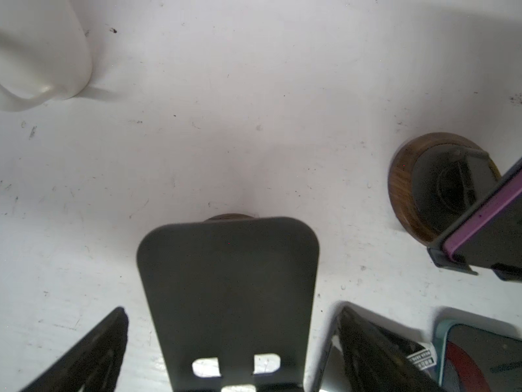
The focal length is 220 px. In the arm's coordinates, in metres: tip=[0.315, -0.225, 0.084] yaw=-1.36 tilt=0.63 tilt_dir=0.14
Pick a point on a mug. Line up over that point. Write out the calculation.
Mug: at (20, 51)
Going straight down, the gripper lands at: (229, 318)
Error right in the image ≈ -0.120 m
Error up in the image ≈ 0.132 m
Image right, in the arm's axes = (cos(yaw), sin(yaw)) = (cos(-1.36), sin(-1.36)) = (0.209, -0.978)
Image up, in the arm's axes = (-sin(yaw), cos(yaw)) = (0.978, 0.209)
Move = error right × image right + error up × image up = -0.120 × (0.209, -0.978) + 0.132 × (0.978, 0.209) = (0.104, 0.145) m
Goal = tip + move = (0.315, -0.225) + (0.104, 0.145) = (0.419, -0.080) m
Distance to move = √(0.104² + 0.145²) = 0.178 m
Already lined up (within 0.02 m)? 0.178 ≥ 0.02, so no
